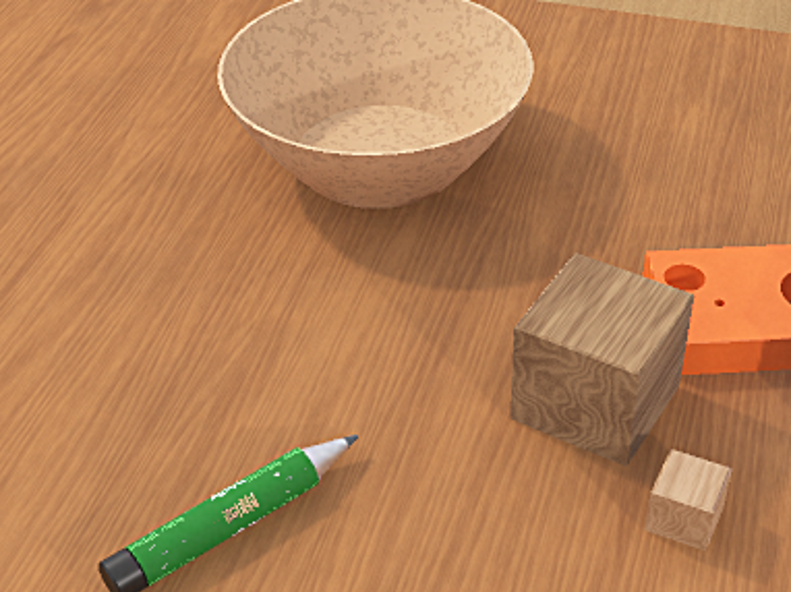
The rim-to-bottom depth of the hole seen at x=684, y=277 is 0.012 m.
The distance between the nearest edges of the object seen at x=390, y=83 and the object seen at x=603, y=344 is 0.098 m.
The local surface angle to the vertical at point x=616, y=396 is 0°.
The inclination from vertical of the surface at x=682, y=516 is 0°.
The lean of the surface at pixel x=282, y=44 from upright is 28°.
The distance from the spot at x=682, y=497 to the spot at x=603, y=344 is 0.072 m.
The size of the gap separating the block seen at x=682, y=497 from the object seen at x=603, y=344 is 0.019 m.
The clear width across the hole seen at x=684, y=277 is 0.020 m.
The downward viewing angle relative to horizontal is 41°.
